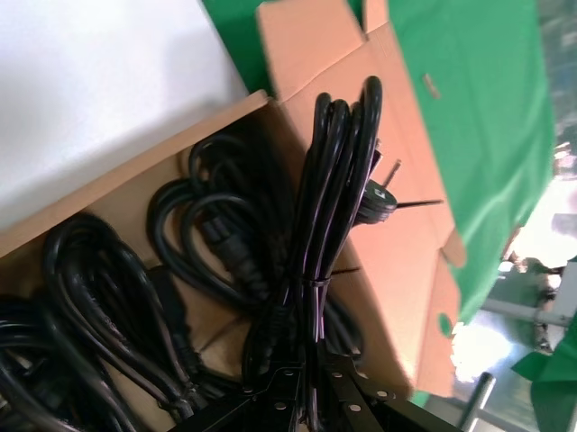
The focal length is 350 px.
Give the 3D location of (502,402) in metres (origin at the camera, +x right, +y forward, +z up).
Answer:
(1.401, 2.305, -1.221)

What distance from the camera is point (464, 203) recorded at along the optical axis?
437 mm

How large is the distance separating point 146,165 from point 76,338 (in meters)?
0.079

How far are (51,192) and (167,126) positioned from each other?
0.223ft

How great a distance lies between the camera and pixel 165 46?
198 mm

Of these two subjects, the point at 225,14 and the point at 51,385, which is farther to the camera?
the point at 225,14

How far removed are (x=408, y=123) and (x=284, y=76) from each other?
19.9cm

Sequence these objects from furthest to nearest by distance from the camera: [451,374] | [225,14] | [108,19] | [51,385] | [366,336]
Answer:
[451,374] → [366,336] → [225,14] → [108,19] → [51,385]

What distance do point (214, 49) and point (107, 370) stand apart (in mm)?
189

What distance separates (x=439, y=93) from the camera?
1.283 feet

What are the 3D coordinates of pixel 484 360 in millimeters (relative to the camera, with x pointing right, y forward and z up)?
(1272, 2291, -934)

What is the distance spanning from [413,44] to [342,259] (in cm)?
25.9

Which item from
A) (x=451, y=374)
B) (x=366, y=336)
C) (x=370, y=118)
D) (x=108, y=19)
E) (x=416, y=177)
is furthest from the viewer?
(x=416, y=177)

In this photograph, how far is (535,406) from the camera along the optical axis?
3.855 ft

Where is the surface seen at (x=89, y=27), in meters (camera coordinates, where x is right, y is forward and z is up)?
(-0.100, 0.174, 0.095)

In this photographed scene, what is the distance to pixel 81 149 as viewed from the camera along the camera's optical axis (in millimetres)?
174

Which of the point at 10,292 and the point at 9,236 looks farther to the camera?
the point at 10,292

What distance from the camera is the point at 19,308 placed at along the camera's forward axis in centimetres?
14.7

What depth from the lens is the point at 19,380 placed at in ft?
0.459

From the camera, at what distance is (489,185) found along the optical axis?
479mm

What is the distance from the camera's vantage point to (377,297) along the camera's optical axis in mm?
239

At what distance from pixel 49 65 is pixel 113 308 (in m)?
0.118
